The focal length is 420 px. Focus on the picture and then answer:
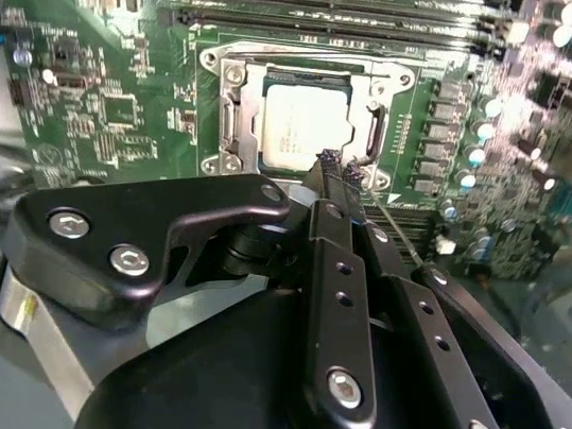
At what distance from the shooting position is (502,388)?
0.092 meters

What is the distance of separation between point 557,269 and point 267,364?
0.236 meters

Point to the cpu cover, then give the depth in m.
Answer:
[300,56], 0.195 m

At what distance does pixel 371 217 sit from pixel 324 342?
179mm

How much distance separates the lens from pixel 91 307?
0.068 metres

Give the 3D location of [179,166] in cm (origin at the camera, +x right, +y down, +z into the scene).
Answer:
(-5.7, -2.6, 22.8)

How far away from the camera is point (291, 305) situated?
0.085 meters

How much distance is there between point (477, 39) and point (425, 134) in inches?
1.95

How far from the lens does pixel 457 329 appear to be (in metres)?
0.103

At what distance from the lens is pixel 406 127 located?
0.704ft

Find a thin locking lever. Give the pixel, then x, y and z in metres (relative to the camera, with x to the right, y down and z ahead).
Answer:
[395,225], at (0.062, 0.006, 0.238)

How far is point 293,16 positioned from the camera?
0.186 meters

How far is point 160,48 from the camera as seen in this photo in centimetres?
19.7

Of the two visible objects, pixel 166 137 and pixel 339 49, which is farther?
pixel 166 137

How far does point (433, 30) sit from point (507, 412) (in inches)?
6.41

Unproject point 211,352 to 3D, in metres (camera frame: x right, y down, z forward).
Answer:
(-0.012, 0.022, 0.067)

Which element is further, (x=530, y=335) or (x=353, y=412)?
(x=530, y=335)

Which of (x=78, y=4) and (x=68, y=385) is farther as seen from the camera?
(x=78, y=4)

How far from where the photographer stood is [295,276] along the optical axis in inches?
3.94
